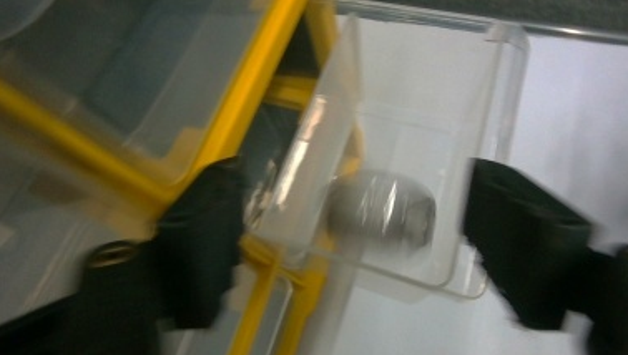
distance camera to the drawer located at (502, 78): 15.3 cm
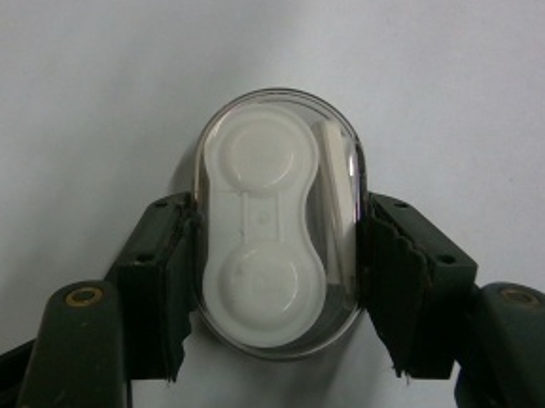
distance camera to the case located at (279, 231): 7.9 cm
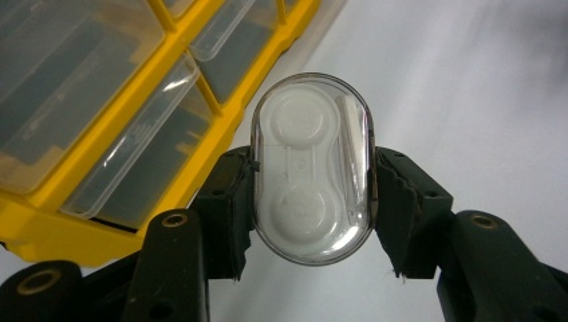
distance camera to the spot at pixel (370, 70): 29.6 cm
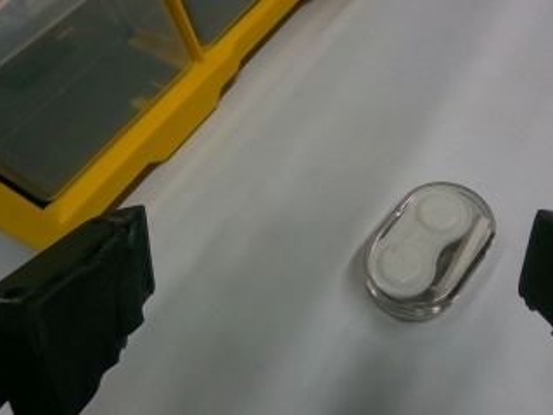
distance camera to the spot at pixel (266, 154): 21.7 cm
